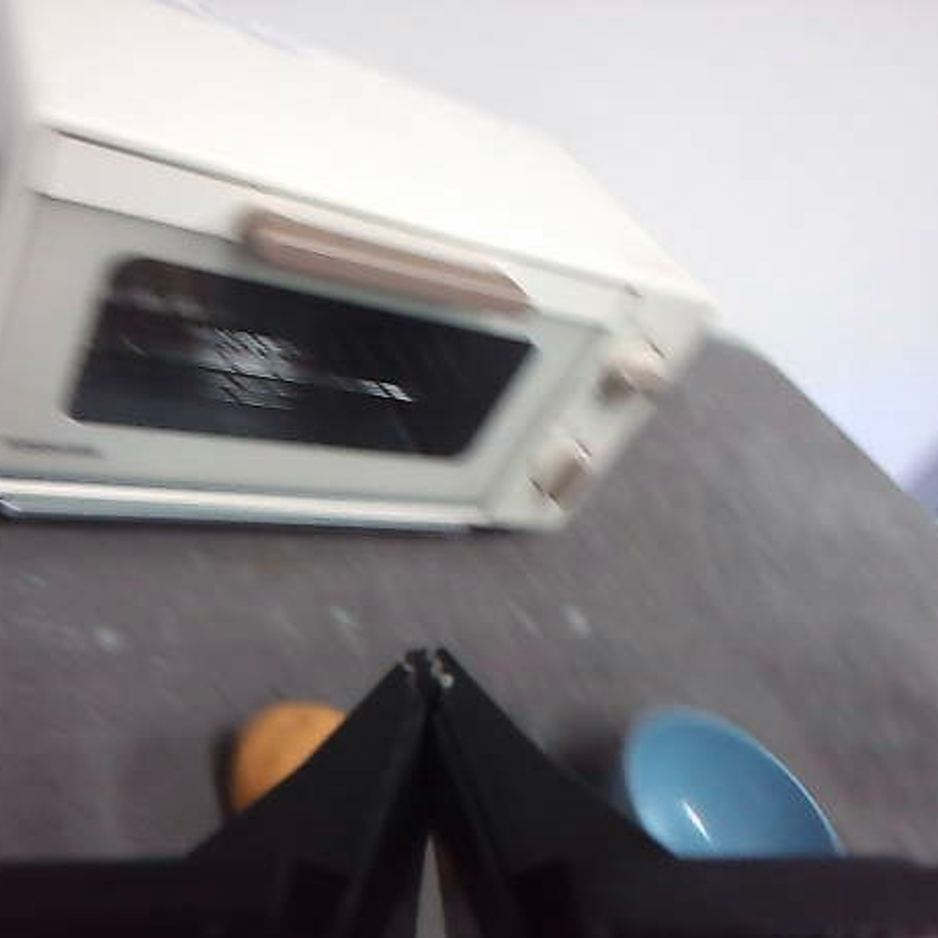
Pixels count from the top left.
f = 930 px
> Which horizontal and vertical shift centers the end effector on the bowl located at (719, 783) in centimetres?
right: 15.2, down: 24.1
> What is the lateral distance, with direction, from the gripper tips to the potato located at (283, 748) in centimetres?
left: 5.6
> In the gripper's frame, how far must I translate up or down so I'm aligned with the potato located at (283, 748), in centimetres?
down: 14.6
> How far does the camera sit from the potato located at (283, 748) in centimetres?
35.7
